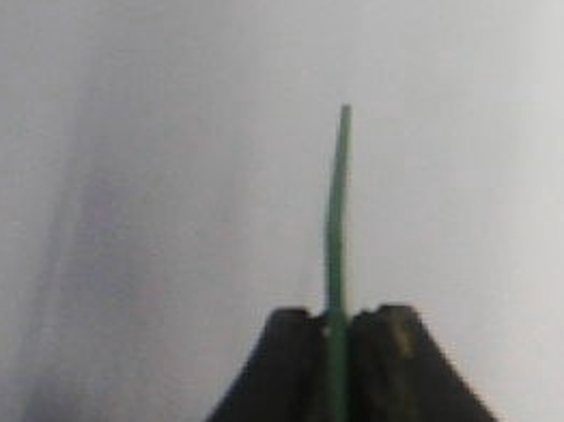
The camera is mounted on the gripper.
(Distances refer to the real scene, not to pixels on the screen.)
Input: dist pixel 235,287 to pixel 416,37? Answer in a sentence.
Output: The vector from pixel 235,287 to pixel 416,37 has a length of 3.7 in.
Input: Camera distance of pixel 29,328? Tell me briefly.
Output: The z-distance from the camera to pixel 29,328 is 12.7 in.
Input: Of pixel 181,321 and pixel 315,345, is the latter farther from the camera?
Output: No.
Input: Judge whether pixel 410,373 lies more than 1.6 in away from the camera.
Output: Yes.
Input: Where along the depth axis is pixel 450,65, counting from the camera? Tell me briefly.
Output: The distance from the camera to pixel 450,65 is 12.5 in.
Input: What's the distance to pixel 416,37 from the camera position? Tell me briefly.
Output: The z-distance from the camera to pixel 416,37 is 12.6 in.
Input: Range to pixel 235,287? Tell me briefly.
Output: Looking through the camera, pixel 235,287 is about 12.4 in away.
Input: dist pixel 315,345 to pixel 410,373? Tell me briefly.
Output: As the crow flies, pixel 315,345 to pixel 410,373 is 0.5 in.
